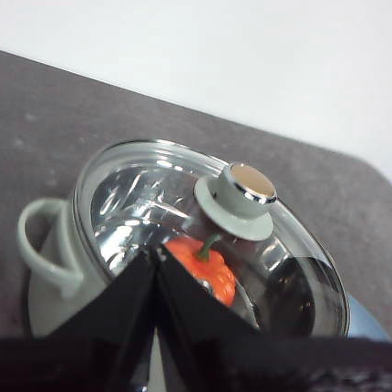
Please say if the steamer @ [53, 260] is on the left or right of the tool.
Hmm, left.

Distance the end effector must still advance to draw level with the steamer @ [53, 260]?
Something like 5.3 in.

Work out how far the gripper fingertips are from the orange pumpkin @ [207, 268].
9.1 in, roughly.

